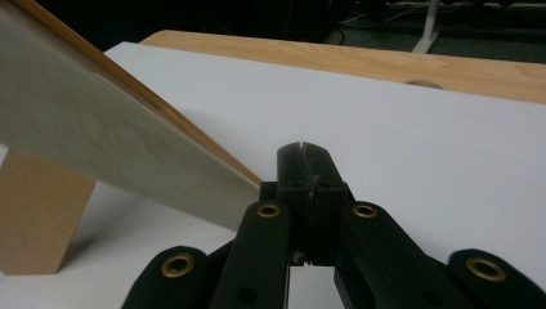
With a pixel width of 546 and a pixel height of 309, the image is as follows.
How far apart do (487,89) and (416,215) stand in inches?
7.71

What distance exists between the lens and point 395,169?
0.725ft

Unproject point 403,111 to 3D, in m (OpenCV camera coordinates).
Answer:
(0.125, -0.041, 0.265)

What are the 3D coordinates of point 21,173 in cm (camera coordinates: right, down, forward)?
(-14.6, 1.1, 16.2)

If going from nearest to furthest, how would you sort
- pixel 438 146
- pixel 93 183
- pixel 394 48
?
1. pixel 93 183
2. pixel 438 146
3. pixel 394 48

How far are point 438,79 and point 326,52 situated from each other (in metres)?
0.157

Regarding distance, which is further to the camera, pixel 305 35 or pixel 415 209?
pixel 305 35

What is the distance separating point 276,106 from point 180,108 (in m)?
0.120

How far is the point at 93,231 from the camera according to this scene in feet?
0.770

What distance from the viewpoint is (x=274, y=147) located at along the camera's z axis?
0.863ft

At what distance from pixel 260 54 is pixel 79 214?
1.130ft

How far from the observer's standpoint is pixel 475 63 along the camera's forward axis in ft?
1.071

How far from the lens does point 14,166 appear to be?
159 mm

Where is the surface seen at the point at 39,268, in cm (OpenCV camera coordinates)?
(-17.6, 8.6, 21.0)

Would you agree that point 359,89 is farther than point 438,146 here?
Yes

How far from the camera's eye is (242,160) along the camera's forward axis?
25.9 centimetres

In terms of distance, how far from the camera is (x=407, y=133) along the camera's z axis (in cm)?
24.5

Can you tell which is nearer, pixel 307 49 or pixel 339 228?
pixel 339 228

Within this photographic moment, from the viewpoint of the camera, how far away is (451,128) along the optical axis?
0.240 meters

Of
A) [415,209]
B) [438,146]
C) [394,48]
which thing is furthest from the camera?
[394,48]

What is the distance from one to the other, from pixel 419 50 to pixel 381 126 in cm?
143.3

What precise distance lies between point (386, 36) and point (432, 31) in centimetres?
25.0

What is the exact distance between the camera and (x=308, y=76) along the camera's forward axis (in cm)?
33.8
